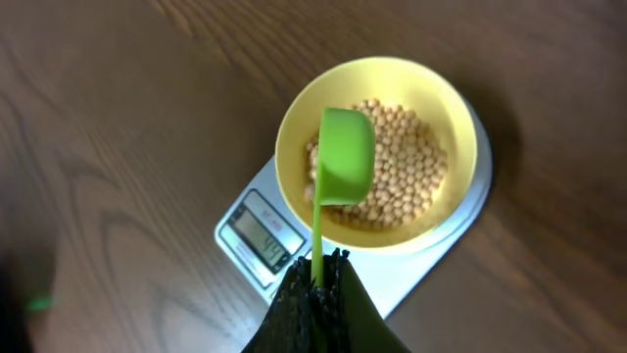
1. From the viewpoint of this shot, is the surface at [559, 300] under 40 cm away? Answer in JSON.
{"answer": true}
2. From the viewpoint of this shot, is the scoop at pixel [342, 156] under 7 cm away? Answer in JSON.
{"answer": false}
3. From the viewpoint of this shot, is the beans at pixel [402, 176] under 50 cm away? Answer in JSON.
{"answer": true}
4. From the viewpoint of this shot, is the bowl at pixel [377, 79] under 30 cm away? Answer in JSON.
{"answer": true}
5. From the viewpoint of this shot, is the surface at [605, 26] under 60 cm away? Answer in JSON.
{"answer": true}
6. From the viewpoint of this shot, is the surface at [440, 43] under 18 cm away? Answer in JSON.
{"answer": false}
